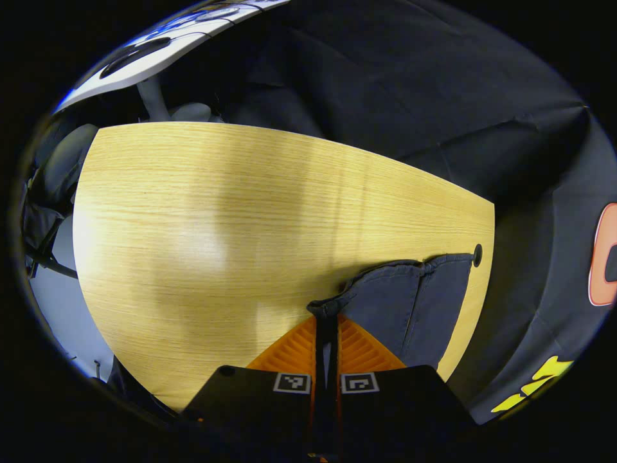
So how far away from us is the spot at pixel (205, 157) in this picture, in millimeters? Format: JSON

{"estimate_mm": 150}

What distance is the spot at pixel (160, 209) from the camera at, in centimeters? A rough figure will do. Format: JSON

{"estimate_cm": 14}

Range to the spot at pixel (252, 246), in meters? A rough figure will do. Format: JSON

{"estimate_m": 0.17}

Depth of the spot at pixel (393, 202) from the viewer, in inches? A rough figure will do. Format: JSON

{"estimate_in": 9}

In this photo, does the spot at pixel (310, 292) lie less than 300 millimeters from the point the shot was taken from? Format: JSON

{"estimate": true}

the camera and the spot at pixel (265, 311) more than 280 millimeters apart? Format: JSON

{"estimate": false}

